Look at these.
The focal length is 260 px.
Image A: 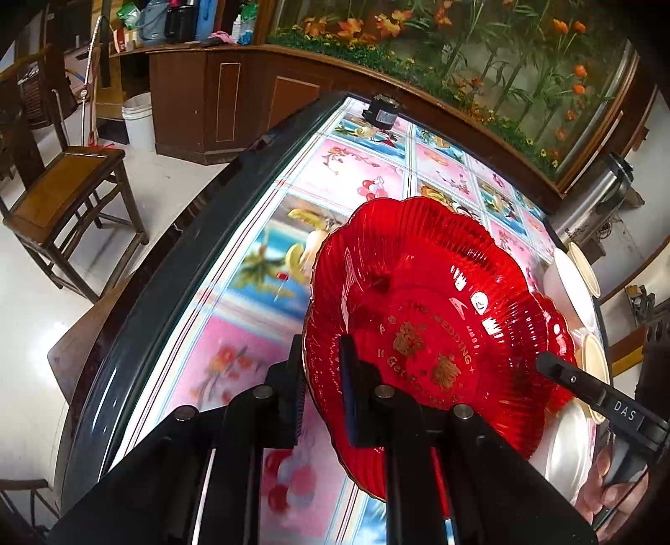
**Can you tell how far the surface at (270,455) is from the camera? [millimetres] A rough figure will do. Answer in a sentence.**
The surface at (270,455) has a depth from the camera of 131 millimetres.

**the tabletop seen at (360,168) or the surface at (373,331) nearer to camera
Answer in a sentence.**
The tabletop seen at (360,168) and the surface at (373,331) differ in depth, and the closer of them is the surface at (373,331).

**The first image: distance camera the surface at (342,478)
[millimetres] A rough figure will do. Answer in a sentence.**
Relative to the camera, the surface at (342,478) sits at a depth of 132 millimetres.

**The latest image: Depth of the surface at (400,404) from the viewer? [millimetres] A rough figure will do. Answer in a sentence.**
Measured from the camera, the surface at (400,404) is 72 millimetres away.

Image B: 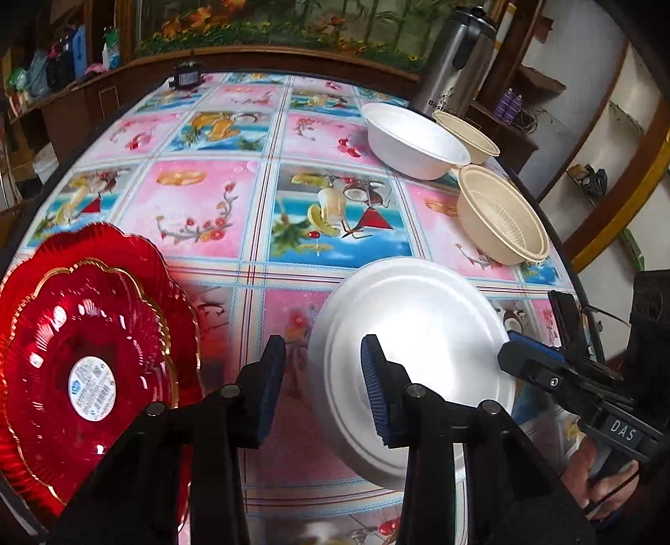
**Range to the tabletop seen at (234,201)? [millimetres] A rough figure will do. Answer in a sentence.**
The tabletop seen at (234,201) appears at a camera distance of 216 millimetres.

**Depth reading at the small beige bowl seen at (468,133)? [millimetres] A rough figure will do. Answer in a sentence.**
In camera coordinates, the small beige bowl seen at (468,133) has a depth of 417 millimetres.

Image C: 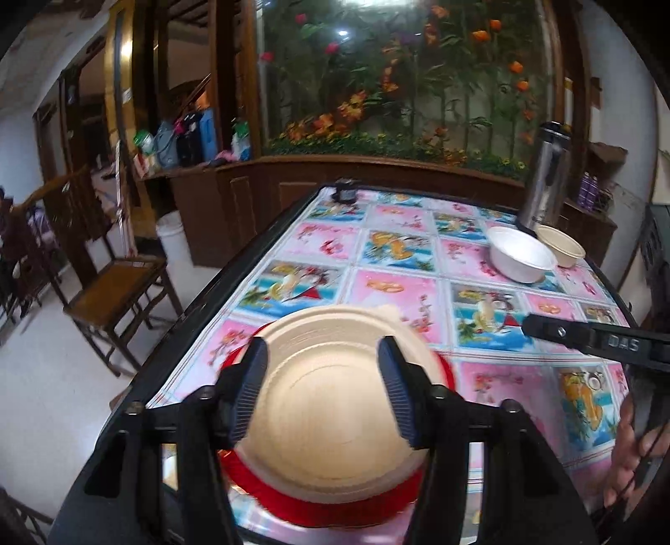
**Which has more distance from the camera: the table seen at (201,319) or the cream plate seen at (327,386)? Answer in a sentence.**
In terms of distance to the camera, between the cream plate seen at (327,386) and the table seen at (201,319) the larger belongs to the table.

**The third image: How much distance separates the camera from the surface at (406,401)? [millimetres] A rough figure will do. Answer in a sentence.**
The camera is separated from the surface at (406,401) by 74 millimetres.

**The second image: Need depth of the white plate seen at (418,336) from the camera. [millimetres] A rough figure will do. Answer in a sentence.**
Along the camera's viewing axis, the white plate seen at (418,336) is 152 millimetres out.

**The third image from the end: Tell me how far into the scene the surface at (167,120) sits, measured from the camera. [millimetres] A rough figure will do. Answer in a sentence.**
The range from the camera to the surface at (167,120) is 1101 millimetres.

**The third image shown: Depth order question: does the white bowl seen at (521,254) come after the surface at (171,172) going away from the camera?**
no

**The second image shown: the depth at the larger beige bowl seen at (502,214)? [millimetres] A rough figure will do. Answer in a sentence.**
The distance from the camera to the larger beige bowl seen at (502,214) is 289 millimetres.

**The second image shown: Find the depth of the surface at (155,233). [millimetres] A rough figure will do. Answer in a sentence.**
Seen from the camera, the surface at (155,233) lies at a depth of 182 millimetres.

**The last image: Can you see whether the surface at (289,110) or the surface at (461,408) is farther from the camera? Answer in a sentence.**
Between the surface at (289,110) and the surface at (461,408), the object deeper in the scene is the surface at (289,110).

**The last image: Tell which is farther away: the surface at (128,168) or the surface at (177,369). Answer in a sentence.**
Of the two, the surface at (128,168) and the surface at (177,369), the farther is the surface at (128,168).

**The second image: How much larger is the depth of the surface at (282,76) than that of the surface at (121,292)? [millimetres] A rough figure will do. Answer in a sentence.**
The range offset of the surface at (282,76) beyond the surface at (121,292) is 332 millimetres.

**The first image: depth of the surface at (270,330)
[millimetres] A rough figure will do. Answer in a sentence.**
The surface at (270,330) lies at roughly 179 millimetres from the camera.

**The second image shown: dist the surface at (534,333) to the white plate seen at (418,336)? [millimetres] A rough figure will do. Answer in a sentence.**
The actual distance between the surface at (534,333) and the white plate seen at (418,336) is close to 180 millimetres.

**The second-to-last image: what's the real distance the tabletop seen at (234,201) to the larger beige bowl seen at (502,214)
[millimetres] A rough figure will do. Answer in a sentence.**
The distance separating the tabletop seen at (234,201) and the larger beige bowl seen at (502,214) is roughly 339 millimetres.

